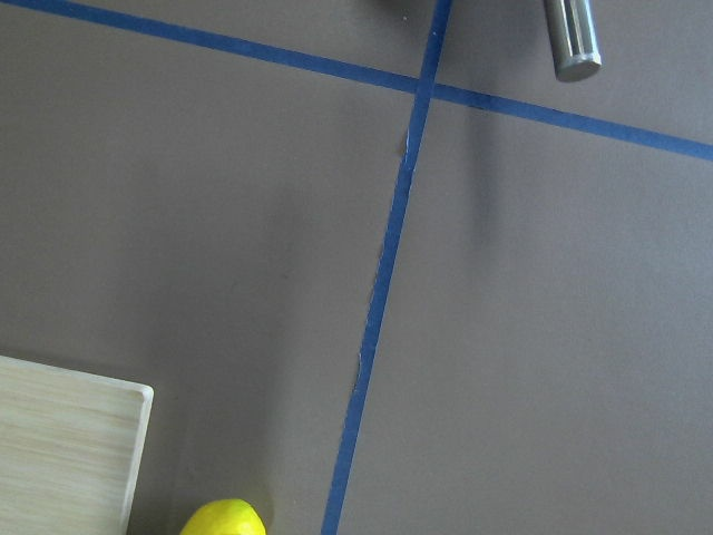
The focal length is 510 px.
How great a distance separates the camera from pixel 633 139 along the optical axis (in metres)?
0.342

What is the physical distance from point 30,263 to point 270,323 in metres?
0.158

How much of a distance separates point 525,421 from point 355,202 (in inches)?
7.17

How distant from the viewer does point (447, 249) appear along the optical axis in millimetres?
338

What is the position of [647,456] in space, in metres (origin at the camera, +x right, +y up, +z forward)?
(0.193, -0.127, 0.341)

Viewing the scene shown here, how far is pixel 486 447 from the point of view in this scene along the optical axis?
0.338 metres

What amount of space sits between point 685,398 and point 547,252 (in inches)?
5.32

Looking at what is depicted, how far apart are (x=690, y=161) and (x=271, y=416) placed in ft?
1.066

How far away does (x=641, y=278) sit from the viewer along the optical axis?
1.122ft

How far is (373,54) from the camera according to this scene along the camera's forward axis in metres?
0.337

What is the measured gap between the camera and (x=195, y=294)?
332 millimetres

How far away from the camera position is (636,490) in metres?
0.341

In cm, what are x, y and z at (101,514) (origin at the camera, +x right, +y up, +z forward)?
(-15.9, -15.4, 31.8)

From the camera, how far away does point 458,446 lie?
33.7cm

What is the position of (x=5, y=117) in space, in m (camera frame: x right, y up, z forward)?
(-0.227, 0.095, 0.329)

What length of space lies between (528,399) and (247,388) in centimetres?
18.4

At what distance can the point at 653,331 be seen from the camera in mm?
342

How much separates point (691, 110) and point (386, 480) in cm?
31.9
